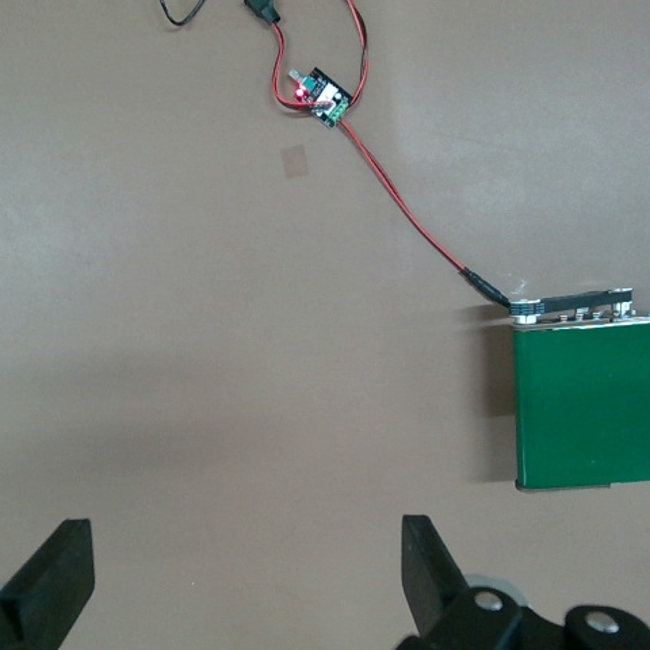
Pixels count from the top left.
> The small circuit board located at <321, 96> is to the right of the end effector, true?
yes
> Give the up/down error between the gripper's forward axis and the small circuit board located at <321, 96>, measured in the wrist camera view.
0.256 metres up
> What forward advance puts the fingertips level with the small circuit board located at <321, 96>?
roughly 0.362 metres
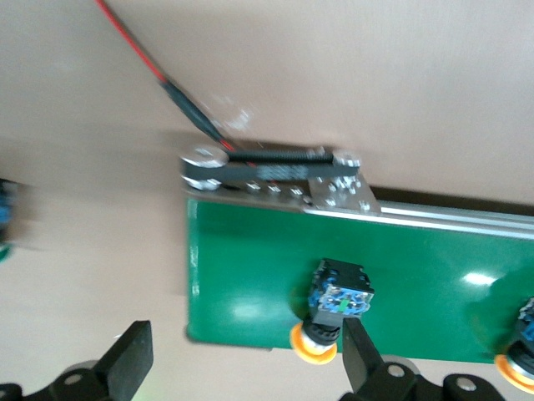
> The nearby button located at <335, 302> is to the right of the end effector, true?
yes
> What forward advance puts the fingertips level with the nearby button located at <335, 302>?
roughly 0.069 metres
